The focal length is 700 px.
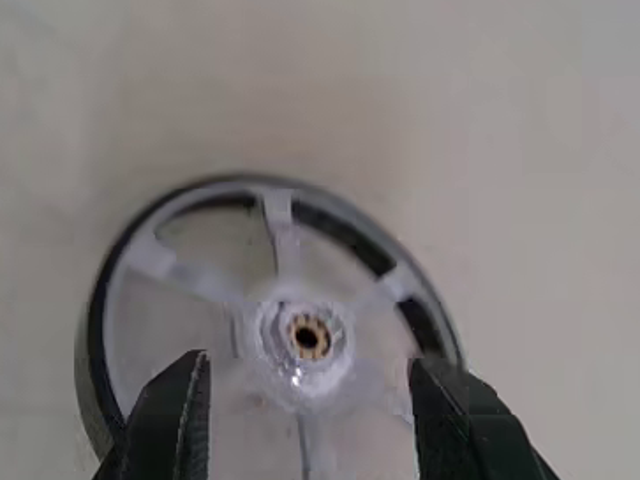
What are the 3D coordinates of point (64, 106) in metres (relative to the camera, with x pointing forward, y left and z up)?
(0.145, 0.055, 0.029)

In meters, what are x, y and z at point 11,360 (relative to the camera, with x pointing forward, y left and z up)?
(0.125, 0.059, -0.023)

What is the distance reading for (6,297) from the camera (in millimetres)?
128

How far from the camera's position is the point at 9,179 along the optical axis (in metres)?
0.135

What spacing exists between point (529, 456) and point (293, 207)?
0.092m

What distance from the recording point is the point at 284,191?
15.6 cm

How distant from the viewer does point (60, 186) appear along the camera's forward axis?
0.139 meters

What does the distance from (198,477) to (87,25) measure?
11.3 cm

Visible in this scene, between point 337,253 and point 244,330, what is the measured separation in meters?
0.031

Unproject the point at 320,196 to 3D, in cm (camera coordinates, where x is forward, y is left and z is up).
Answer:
(16.0, 0.0, 1.0)

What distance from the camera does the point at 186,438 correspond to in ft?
0.250

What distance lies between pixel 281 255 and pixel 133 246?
0.105 ft

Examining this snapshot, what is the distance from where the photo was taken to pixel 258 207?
155 mm

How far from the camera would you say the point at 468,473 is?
0.077m

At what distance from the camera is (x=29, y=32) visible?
146mm

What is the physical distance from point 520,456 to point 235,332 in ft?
0.242

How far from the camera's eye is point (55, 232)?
136 mm
